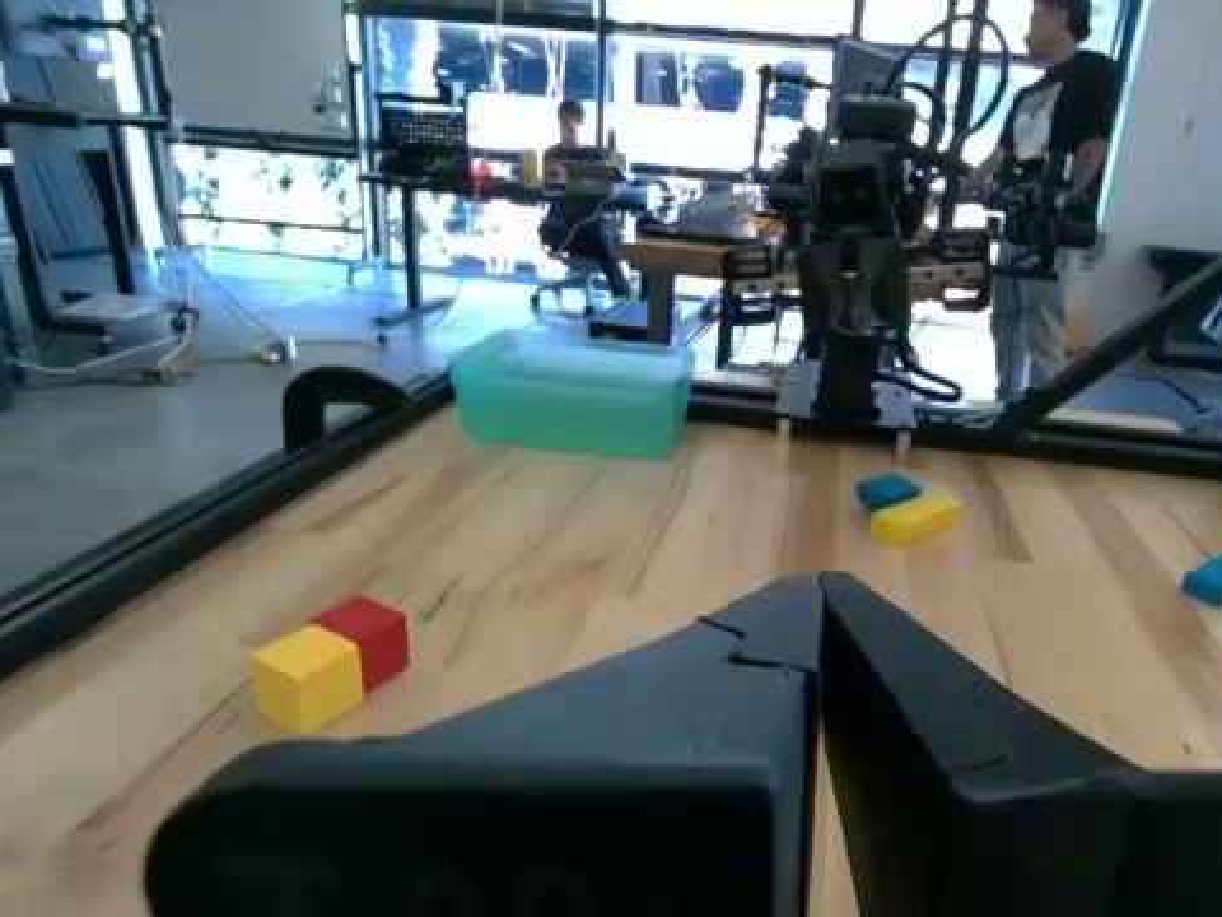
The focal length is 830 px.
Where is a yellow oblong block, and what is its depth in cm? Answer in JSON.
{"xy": [912, 520], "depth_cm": 56.4}
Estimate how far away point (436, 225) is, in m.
4.717
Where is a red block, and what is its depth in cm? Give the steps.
Location: (362, 620)
Edge pixels: (346, 602), (399, 673)
Apparent size = sqrt((399 - 346)**2 + (673 - 602)**2) = 89 px
Real size ~ 4.1 cm
Distance from the camera = focal length * real size / apparent size = 830 * 4.1 / 89 = 38.2 cm
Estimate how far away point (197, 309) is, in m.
4.102
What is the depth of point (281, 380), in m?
3.568
